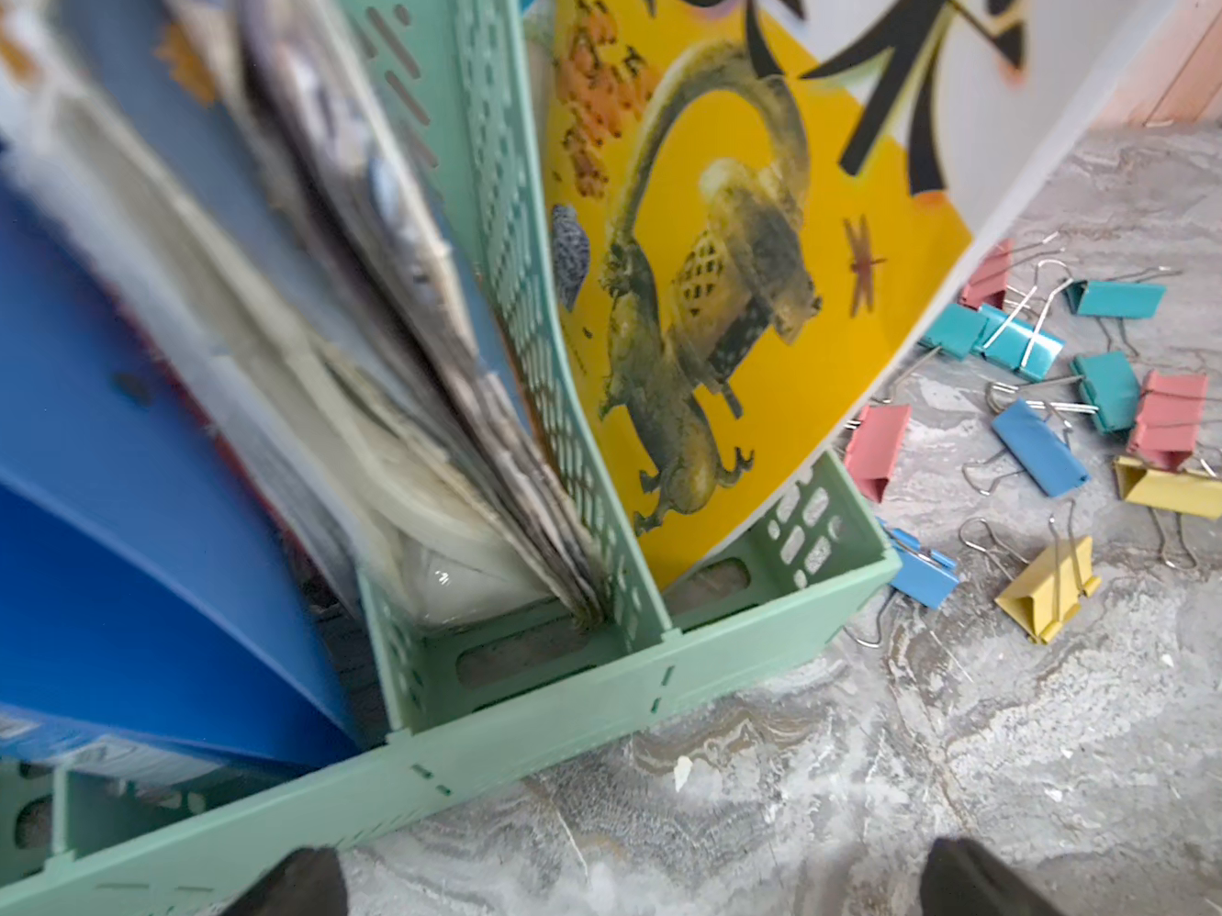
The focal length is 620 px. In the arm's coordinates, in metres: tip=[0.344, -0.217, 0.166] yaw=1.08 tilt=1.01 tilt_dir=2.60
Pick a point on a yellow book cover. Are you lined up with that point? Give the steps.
Yellow book cover: pixel (810, 117)
Going straight down, the gripper lands at: (601, 893)
Gap right in the picture ≈ 0.044 m
Gap up in the picture ≈ 0.158 m
Picture right, in the arm's axes = (cos(yaw), sin(yaw)) = (cos(1.08), sin(1.08)) = (0.471, 0.882)
Picture up, in the arm's axes = (-sin(yaw), cos(yaw)) = (-0.882, 0.471)
Move = gap right * picture right + gap up * picture up = 0.044 * (0.471, 0.882) + 0.158 * (-0.882, 0.471) = (-0.119, 0.113) m
New position = tip + move = (0.344, -0.217) + (-0.119, 0.113) = (0.225, -0.104) m
Distance to move = sqrt((-0.119)^2 + 0.113^2) = 0.164 m
Lined up (within 0.02 m)? 0.164 >= 0.02, so no
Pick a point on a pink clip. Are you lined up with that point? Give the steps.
Pink clip: pixel (1171, 404)
Going straight down, the gripper lands at: (601, 893)
Gap right in the picture ≈ 0.294 m
Gap up in the picture ≈ 0.208 m
Picture right, in the arm's axes = (cos(yaw), sin(yaw)) = (cos(1.08), sin(1.08)) = (0.471, 0.882)
Picture up, in the arm's axes = (-sin(yaw), cos(yaw)) = (-0.882, 0.471)
Move = gap right * picture right + gap up * picture up = 0.294 * (0.471, 0.882) + 0.208 * (-0.882, 0.471) = (-0.045, 0.357) m
New position = tip + move = (0.344, -0.217) + (-0.045, 0.357) = (0.299, 0.140) m
Distance to move = sqrt((-0.045)^2 + 0.357^2) = 0.360 m
Lined up (within 0.02 m)? 0.360 >= 0.02, so no
